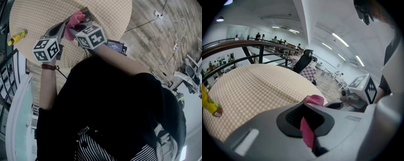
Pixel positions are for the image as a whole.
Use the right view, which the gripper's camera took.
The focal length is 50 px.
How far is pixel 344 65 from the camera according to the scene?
5.539 metres

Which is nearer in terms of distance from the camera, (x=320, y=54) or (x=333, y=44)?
(x=333, y=44)

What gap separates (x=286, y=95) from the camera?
309 mm

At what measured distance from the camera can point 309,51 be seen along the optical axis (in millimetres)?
823

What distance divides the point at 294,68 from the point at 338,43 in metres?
5.484

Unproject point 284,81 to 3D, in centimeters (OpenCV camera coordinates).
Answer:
(-16.1, 1.5, 40.3)

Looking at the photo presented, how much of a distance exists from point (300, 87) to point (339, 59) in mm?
7822

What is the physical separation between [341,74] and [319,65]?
3.096 metres

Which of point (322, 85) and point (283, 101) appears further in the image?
point (322, 85)

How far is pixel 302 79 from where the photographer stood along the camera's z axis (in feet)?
1.820

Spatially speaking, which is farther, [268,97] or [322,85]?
[322,85]

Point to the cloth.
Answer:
(306, 134)

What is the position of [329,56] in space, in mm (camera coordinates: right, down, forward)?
(3646, -3124, 5531)

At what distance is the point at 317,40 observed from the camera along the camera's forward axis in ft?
15.346

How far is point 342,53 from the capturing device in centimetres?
448.6

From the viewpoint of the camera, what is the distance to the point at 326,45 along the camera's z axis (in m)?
4.375

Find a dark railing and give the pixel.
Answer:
[250,43]

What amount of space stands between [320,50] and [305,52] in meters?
5.847

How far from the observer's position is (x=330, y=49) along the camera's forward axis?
503.6 centimetres
